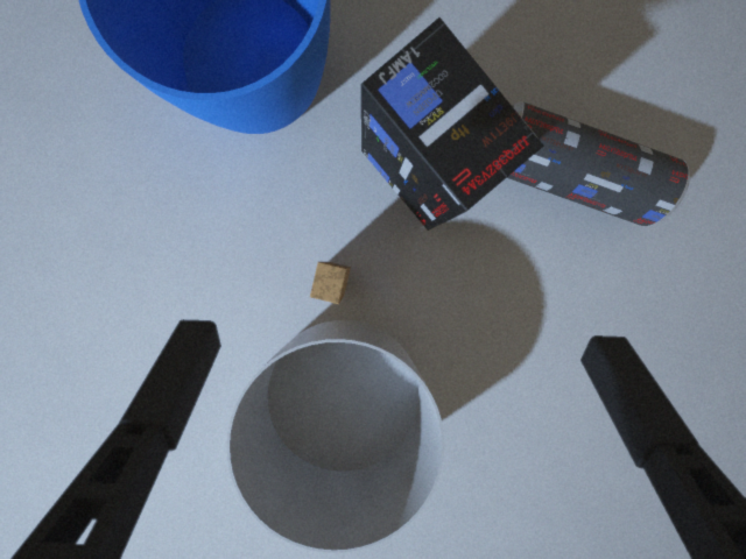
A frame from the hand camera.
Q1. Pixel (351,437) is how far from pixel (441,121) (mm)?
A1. 253 mm.

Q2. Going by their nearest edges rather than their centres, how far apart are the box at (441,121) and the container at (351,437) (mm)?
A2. 88 mm.

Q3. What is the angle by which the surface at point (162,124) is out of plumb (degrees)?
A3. 90°.

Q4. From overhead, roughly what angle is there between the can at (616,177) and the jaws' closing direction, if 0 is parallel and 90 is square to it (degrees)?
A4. 17°.

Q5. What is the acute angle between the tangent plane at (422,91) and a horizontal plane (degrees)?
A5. 0°.

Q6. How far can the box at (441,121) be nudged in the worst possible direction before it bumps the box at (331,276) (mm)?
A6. 67 mm.

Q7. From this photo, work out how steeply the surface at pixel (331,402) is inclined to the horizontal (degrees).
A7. 0°.

